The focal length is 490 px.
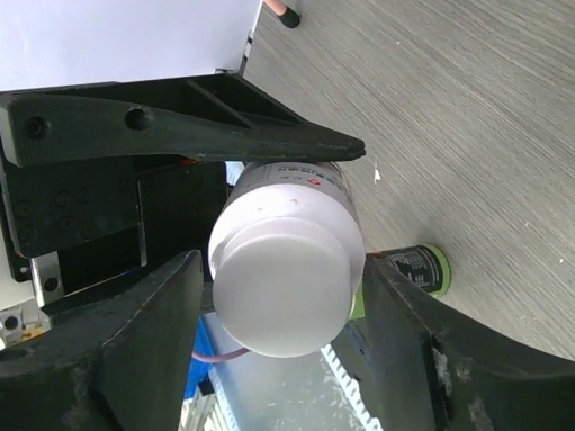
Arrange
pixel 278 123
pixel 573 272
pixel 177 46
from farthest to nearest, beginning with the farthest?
pixel 177 46 → pixel 573 272 → pixel 278 123

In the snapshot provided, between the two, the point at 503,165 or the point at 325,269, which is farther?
the point at 503,165

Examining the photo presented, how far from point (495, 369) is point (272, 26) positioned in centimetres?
64.4

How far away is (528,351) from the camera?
0.076 m

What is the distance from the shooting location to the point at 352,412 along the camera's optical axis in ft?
1.823

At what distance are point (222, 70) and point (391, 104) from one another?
420 millimetres

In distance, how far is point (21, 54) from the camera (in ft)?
2.164

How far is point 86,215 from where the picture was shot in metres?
0.192

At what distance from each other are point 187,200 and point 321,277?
112 millimetres

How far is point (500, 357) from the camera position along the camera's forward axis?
7.1 cm

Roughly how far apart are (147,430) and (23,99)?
0.374 ft

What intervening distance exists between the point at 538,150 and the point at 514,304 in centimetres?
11.7

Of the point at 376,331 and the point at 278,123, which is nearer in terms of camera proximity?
the point at 376,331

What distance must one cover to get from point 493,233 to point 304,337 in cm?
29.1

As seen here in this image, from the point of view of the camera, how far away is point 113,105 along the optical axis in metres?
0.167

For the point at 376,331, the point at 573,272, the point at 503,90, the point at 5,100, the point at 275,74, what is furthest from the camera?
the point at 275,74

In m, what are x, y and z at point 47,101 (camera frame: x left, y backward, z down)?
(0.079, -0.158, -0.037)

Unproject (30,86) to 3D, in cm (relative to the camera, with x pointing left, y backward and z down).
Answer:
(36.9, -69.4, -18.7)

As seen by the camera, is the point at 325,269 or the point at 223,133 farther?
the point at 223,133

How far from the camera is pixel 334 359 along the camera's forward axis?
58.0 cm

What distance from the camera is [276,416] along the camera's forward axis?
0.723 m

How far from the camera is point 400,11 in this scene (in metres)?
0.443

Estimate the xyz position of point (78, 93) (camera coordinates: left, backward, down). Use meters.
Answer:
(0.074, -0.170, -0.043)
